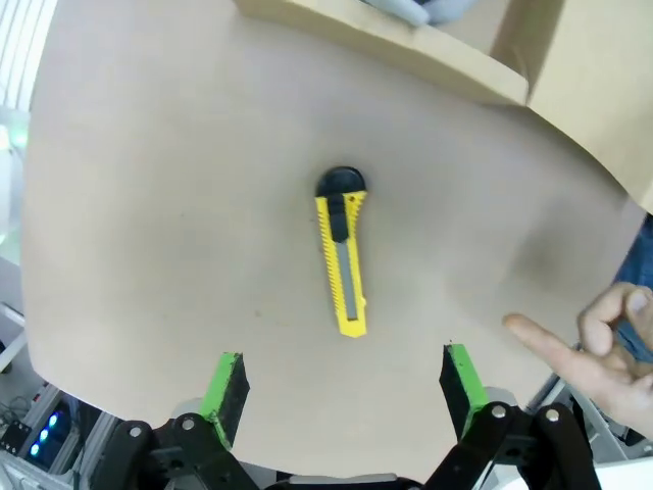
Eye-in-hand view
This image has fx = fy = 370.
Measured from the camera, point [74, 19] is 21 cm away.
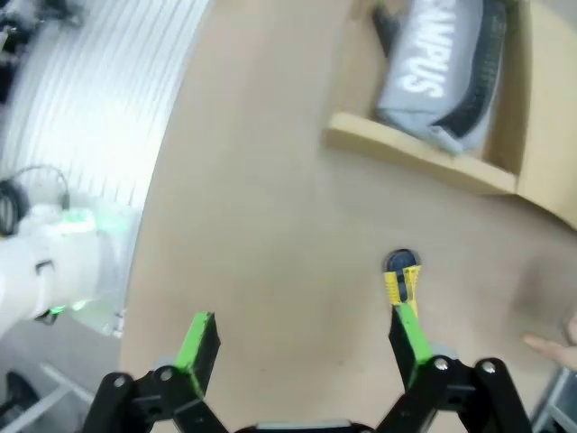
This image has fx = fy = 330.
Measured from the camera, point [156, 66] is 48 cm away.
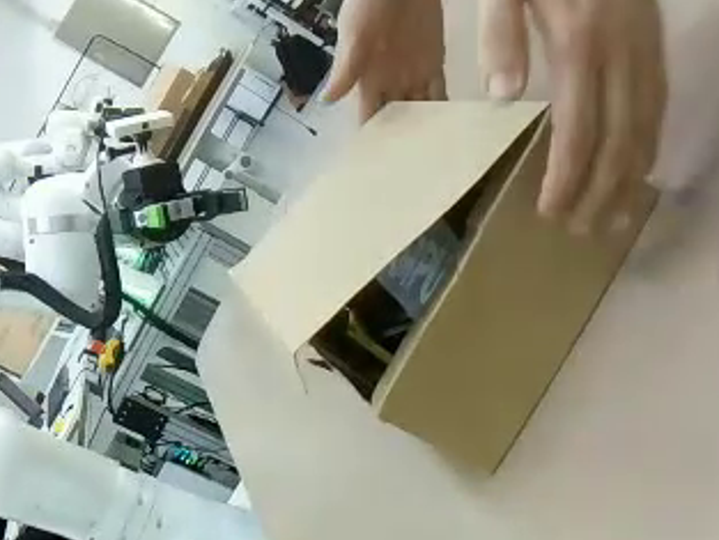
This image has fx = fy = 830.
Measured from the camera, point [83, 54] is 580 cm away.
